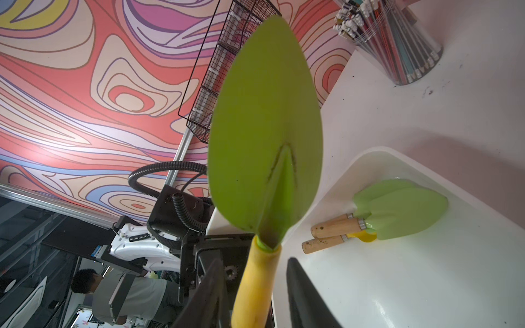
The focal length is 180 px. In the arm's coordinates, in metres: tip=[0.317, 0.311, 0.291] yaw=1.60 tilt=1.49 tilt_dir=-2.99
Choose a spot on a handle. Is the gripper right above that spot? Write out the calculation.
Handle: pixel (255, 283)
Spot straight below the gripper: (254, 268)
Gap right in the image: about -0.004 m
Gap up in the image: about -0.004 m
Image right, in the arm's axes = (cos(yaw), sin(yaw)) = (cos(1.60), sin(1.60)) = (-0.029, 1.000)
Image up, in the arm's axes = (-sin(yaw), cos(yaw)) = (-1.000, -0.029)
Move = gap right * image right + gap up * image up = -0.004 * (-0.029, 1.000) + (-0.004) * (-1.000, -0.029) = (0.004, -0.004) m
New position = tip + move = (0.317, 0.311) + (0.004, -0.004) = (0.321, 0.307) m
Length of the move = sqrt(0.004^2 + (-0.004)^2) = 0.006 m
Lined up (within 0.02 m)? 0.006 < 0.02, so yes
